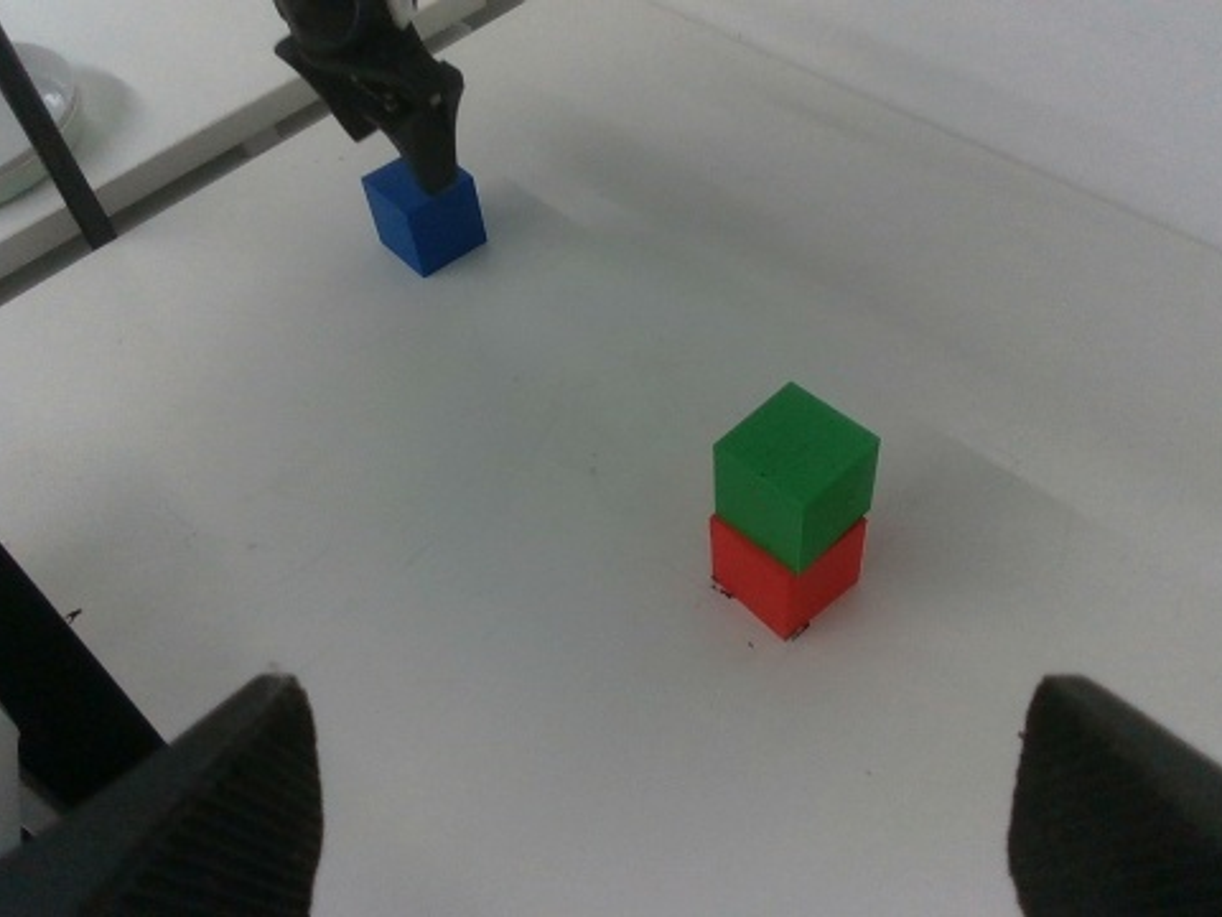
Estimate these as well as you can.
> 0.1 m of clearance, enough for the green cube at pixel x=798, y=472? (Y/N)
Y
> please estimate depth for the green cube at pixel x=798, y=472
0.459 m
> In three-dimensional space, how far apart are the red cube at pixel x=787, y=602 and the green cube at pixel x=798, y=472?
0.077 m
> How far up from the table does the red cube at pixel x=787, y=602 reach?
0.049 m
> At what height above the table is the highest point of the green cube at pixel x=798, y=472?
0.109 m
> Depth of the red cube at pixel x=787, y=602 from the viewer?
0.509 m
